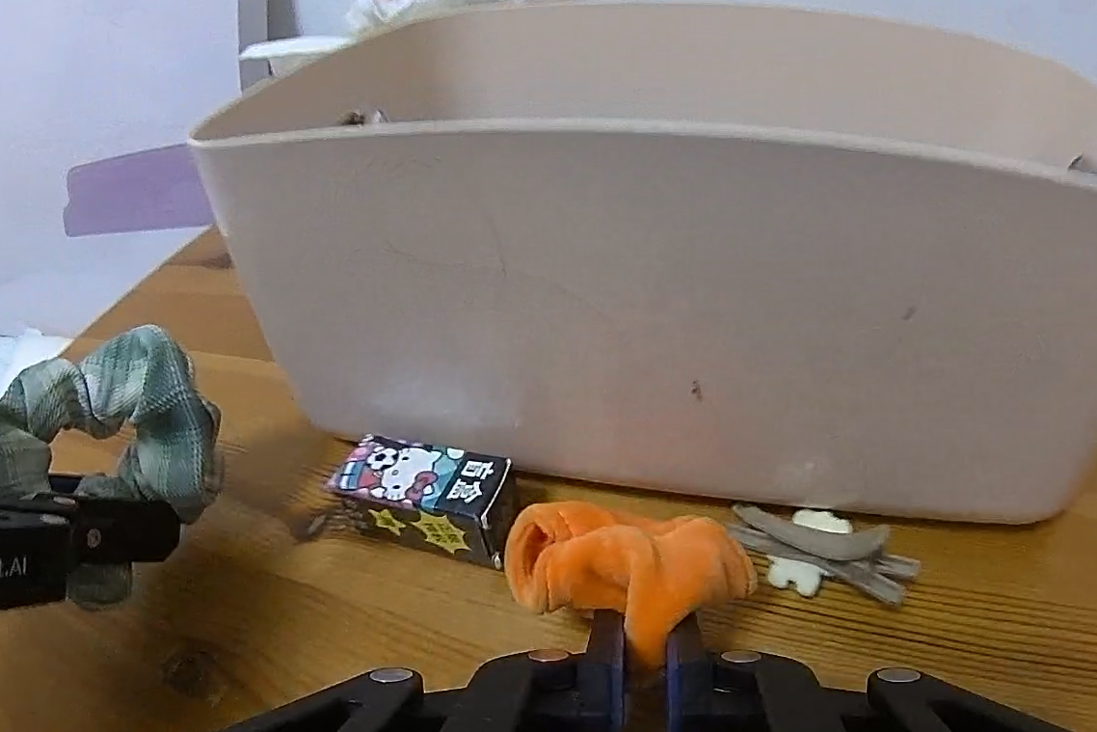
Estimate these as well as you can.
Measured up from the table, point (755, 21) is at 4.5 inches.
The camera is 6.5 inches above the table.
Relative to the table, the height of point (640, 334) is 2.9 inches.
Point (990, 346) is 3.1 inches above the table.
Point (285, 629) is 0.0 inches above the table.
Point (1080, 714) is 0.0 inches above the table.
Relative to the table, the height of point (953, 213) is 4.4 inches.
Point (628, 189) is 4.3 inches above the table.
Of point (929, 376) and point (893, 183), point (893, 183) is higher.
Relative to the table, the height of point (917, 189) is 4.5 inches.
